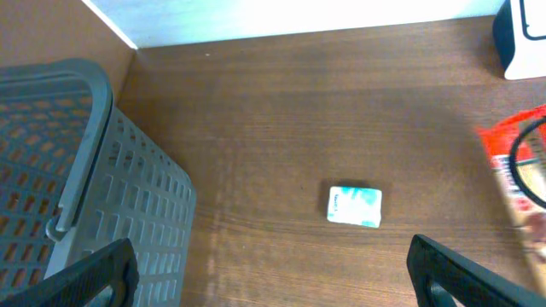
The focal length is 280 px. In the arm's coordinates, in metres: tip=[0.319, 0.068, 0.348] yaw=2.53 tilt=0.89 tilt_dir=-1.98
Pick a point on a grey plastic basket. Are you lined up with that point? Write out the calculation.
Grey plastic basket: at (77, 170)
Going straight down, the gripper lands at: (329, 268)
Error right in the image ~ -0.188 m
Error up in the image ~ 0.071 m
Image right, in the arm's axes = (cos(yaw), sin(yaw)) = (cos(2.53), sin(2.53)) = (-0.819, 0.574)
Image up, in the arm's axes = (-sin(yaw), cos(yaw)) = (-0.574, -0.819)
Move = error right * image right + error up * image up = -0.188 * (-0.819, 0.574) + 0.071 * (-0.574, -0.819) = (0.113, -0.166) m
Target = tip + move = (0.319, 0.068) + (0.113, -0.166) = (0.432, -0.098) m
Distance to move = sqrt(0.113**2 + (-0.166)**2) = 0.201 m
Lined up (within 0.02 m)? 0.201 >= 0.02, so no
